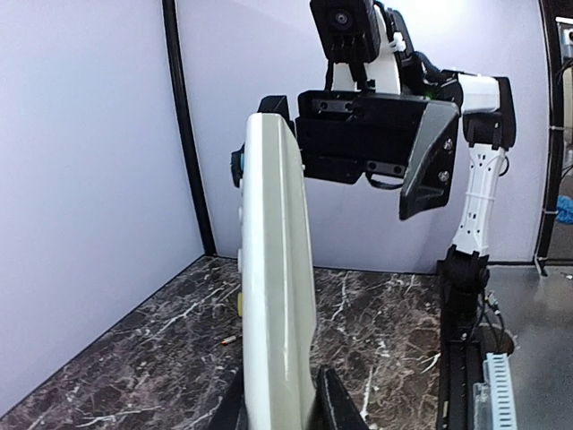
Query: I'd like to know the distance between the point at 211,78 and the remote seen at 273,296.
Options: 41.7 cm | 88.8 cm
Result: 88.8 cm
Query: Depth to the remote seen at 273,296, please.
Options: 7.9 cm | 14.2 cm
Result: 7.9 cm
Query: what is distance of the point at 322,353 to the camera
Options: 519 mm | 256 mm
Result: 519 mm
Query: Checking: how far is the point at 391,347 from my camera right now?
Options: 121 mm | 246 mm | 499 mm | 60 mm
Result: 499 mm
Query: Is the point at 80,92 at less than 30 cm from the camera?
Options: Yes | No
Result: No
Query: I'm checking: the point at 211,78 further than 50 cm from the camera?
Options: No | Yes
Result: Yes
